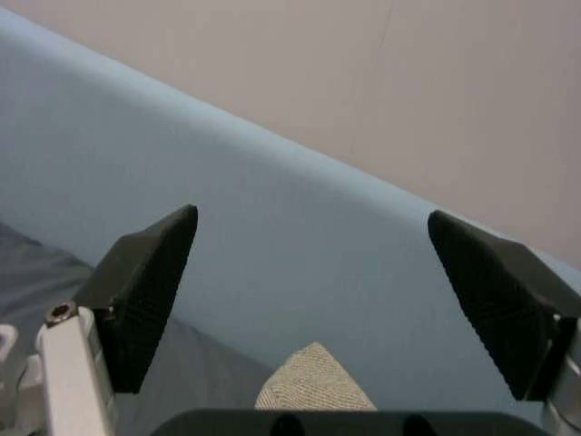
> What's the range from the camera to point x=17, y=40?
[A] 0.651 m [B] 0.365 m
A
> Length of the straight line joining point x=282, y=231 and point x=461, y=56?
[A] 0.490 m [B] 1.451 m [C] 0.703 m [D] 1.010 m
A
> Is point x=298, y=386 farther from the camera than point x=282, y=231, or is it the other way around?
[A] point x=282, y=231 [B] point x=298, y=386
A
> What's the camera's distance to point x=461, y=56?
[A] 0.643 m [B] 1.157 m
A
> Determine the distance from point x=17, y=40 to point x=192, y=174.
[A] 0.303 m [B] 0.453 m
B
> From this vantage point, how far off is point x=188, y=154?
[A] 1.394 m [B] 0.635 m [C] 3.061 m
B
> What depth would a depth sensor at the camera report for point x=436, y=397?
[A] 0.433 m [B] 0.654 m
B
